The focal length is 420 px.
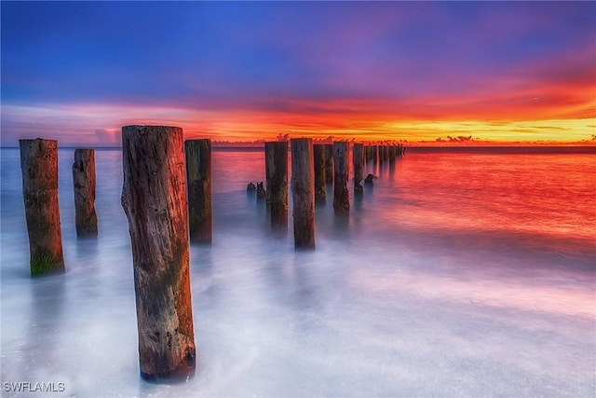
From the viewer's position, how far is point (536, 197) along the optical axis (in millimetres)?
13391

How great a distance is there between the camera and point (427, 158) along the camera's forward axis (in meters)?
46.4

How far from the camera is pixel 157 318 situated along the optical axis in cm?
245

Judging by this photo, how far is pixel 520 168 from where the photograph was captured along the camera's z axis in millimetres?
28938

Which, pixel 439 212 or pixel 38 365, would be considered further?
pixel 439 212

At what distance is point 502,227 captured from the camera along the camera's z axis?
27.7 ft

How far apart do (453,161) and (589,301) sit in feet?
122

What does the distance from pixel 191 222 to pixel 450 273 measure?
368 centimetres

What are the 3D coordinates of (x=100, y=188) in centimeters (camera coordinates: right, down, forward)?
(-741, -38, 1556)

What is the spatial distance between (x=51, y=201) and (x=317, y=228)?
444 centimetres

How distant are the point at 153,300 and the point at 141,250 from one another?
1.01ft

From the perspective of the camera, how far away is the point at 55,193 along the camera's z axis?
4559 millimetres

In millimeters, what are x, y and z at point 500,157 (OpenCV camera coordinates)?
(25957, -5371, 53281)

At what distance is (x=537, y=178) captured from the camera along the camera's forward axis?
20250 millimetres

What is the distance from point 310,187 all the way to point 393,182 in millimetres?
13304

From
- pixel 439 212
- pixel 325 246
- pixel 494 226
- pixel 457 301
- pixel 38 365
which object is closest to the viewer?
pixel 38 365

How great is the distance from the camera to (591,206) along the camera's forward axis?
11461 millimetres

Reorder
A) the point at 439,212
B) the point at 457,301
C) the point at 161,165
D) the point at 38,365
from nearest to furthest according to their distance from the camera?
the point at 161,165 < the point at 38,365 < the point at 457,301 < the point at 439,212

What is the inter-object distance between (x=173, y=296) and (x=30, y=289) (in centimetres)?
281

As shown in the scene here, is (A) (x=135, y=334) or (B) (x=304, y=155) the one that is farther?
(B) (x=304, y=155)

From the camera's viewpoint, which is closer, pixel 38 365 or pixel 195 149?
pixel 38 365

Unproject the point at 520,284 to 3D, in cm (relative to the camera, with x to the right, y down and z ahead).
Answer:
(256, 99, 480)

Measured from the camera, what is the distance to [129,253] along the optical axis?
19.7 ft
